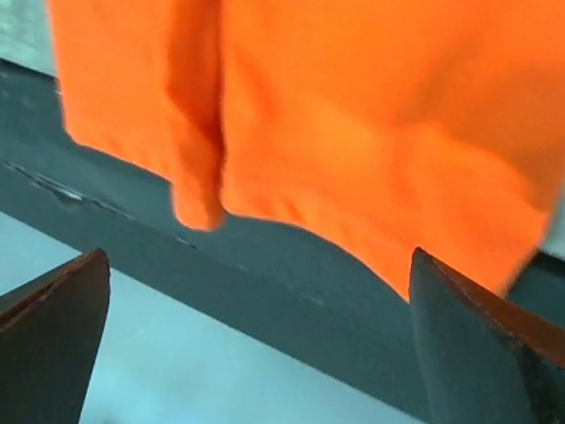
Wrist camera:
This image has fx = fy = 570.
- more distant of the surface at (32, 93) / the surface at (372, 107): The surface at (32, 93)
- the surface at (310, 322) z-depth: 10.7 in
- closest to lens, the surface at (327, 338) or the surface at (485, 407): The surface at (485, 407)
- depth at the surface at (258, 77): 7.3 in
